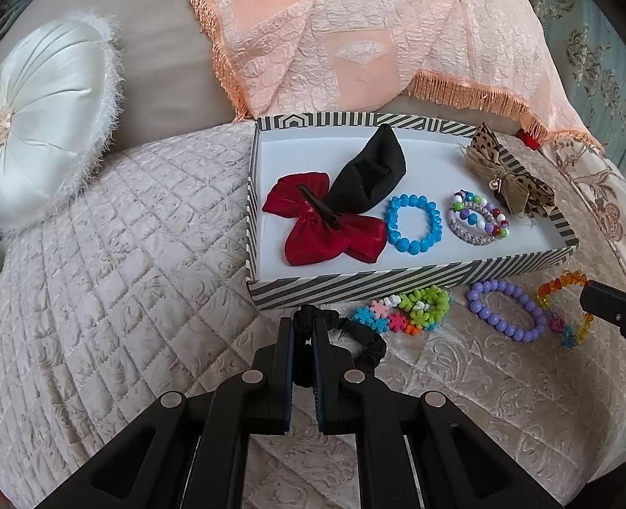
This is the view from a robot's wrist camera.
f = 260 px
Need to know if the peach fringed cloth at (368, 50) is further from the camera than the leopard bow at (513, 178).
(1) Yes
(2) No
1
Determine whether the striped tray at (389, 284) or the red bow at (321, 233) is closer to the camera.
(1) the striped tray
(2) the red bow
1
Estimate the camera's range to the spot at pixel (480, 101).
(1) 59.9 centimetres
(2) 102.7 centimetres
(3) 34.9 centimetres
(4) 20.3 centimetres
3
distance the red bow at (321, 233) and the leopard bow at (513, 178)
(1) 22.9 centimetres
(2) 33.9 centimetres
1
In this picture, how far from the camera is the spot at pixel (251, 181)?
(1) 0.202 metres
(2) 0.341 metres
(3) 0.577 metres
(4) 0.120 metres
1
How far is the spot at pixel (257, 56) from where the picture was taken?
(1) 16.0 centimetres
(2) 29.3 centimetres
2
